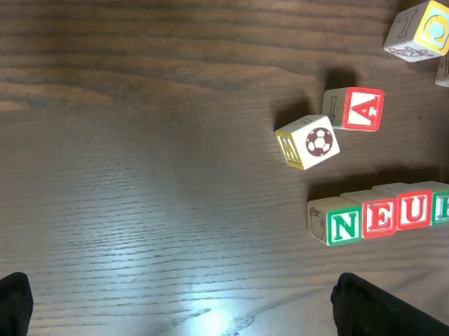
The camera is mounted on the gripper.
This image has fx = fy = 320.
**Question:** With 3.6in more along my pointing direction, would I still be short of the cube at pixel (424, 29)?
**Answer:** yes

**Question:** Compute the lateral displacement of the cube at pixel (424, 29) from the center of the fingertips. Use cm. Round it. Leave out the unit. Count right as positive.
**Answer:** 18

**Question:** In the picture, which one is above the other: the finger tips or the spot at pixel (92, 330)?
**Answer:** the finger tips

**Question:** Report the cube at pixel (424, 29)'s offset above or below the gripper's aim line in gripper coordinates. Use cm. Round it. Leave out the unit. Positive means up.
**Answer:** 7

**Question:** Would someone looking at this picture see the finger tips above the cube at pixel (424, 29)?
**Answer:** no

